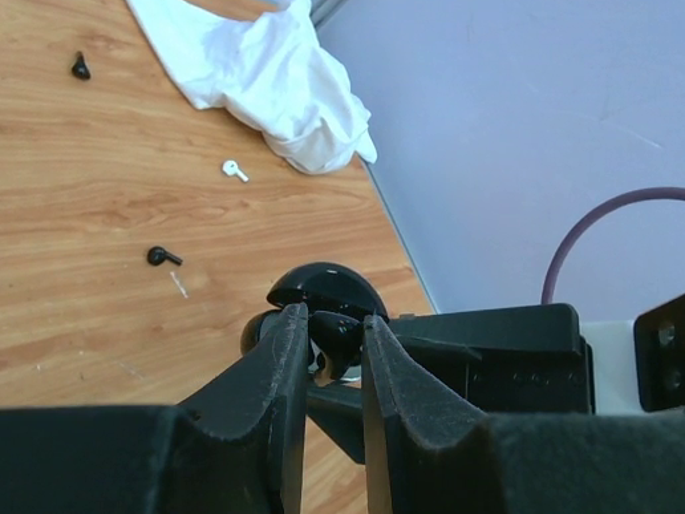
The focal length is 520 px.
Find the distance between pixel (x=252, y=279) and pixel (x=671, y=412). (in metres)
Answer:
approx. 0.382 metres
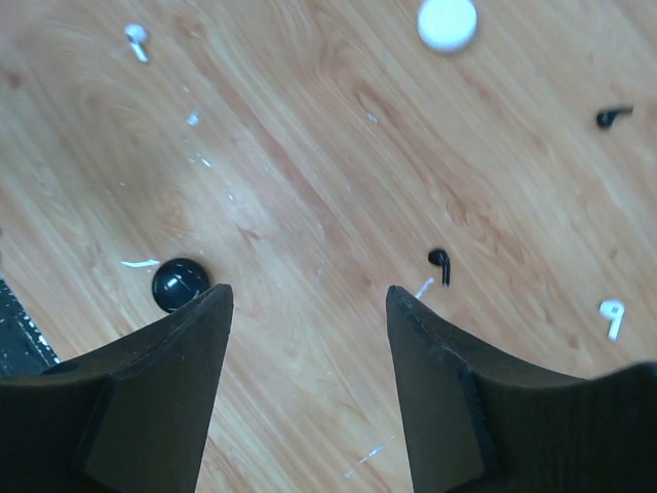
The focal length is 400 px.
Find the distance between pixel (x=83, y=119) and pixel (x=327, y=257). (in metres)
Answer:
approx. 0.256 metres
